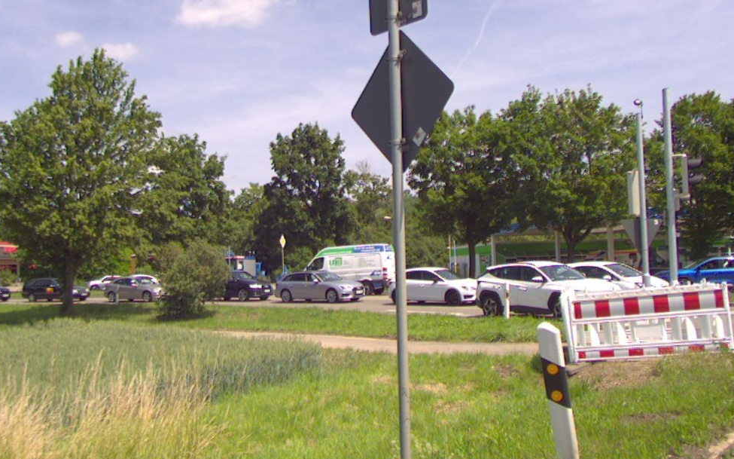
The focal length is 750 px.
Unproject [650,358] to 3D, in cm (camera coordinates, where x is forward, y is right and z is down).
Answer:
(1200, 427, 190)

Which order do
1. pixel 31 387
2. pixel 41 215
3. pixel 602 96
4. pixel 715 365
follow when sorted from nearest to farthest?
pixel 715 365 → pixel 31 387 → pixel 41 215 → pixel 602 96

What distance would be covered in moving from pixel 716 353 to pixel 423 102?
7.87 metres

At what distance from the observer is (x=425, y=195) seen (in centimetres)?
5123

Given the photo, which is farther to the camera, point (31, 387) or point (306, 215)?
point (306, 215)

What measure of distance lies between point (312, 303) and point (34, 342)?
1615 centimetres

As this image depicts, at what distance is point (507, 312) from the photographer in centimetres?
2059

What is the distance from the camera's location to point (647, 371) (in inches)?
396

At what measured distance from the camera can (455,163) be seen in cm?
4896

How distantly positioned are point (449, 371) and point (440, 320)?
29.7 ft

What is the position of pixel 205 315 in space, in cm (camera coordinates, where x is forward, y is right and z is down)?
(2957, -653, 334)

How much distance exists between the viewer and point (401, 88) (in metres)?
4.40

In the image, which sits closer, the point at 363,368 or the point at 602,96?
the point at 363,368

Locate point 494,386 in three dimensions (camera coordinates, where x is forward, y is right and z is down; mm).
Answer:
(11755, 1920, 2318)

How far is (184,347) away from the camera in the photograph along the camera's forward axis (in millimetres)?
14722

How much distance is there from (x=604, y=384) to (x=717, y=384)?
1634 millimetres

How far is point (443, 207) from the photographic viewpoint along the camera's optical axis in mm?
54230

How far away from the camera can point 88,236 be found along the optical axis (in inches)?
1177

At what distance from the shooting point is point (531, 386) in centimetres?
1082

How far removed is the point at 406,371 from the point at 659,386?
18.5 feet

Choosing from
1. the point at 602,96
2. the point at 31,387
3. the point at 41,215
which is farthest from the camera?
the point at 602,96

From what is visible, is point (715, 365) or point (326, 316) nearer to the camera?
point (715, 365)

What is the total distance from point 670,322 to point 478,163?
3822cm
